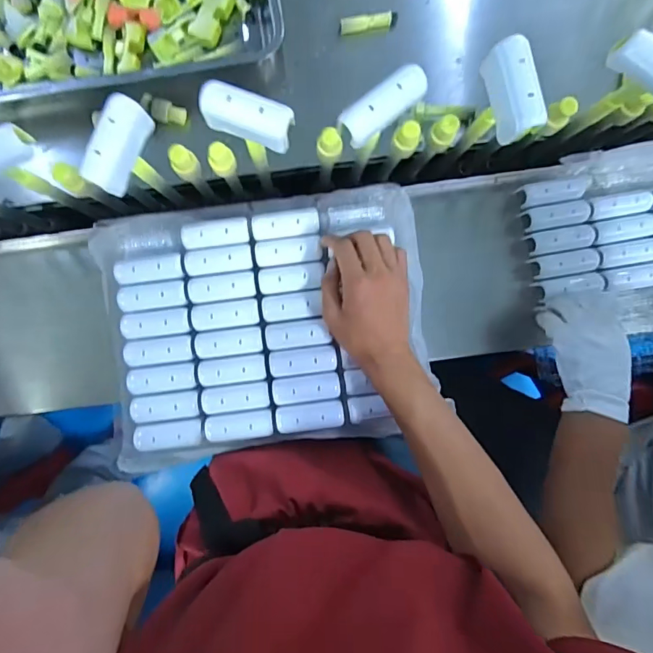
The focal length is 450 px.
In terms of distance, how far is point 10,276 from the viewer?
0.605 meters

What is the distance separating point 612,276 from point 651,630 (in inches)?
15.12

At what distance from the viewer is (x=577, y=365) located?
51.7 centimetres

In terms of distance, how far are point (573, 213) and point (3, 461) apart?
129.5 centimetres

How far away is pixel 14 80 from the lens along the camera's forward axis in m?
0.593

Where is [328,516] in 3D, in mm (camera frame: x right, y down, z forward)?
(0, 176, 426)

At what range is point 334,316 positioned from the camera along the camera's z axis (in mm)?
475

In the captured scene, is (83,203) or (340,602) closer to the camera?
(340,602)

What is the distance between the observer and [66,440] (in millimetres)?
1306

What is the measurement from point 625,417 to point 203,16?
0.715 metres

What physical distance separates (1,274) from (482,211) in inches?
26.71

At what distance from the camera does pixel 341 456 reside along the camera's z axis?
1.730ft

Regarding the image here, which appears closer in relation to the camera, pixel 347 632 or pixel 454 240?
pixel 347 632

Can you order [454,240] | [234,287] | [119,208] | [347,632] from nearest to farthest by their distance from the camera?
[347,632]
[234,287]
[119,208]
[454,240]

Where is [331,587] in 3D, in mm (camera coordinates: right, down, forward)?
(2, 178, 314)

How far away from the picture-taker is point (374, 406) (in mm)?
513

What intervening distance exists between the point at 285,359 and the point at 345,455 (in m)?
0.133

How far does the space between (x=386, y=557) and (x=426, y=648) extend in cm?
8.1

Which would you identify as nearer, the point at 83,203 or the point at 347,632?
the point at 347,632

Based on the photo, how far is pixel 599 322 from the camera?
53.2 cm

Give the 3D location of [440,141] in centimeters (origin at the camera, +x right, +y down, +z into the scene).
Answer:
(11.3, -18.7, 46.0)

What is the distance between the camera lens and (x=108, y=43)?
0.605 meters

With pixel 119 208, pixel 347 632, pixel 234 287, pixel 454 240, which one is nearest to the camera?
pixel 347 632
